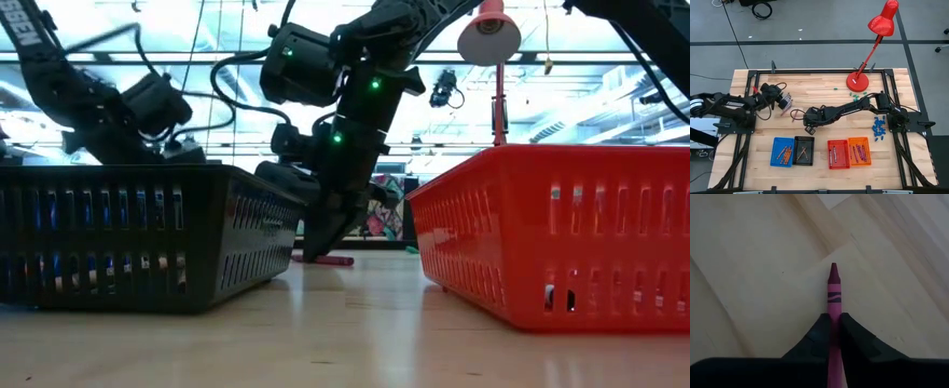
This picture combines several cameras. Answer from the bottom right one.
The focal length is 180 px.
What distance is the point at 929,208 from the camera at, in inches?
Approximately 3.7in
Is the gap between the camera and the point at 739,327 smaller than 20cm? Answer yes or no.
Yes
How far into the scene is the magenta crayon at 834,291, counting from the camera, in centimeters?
Approximately 8.8cm
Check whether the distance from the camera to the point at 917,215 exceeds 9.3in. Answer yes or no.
No
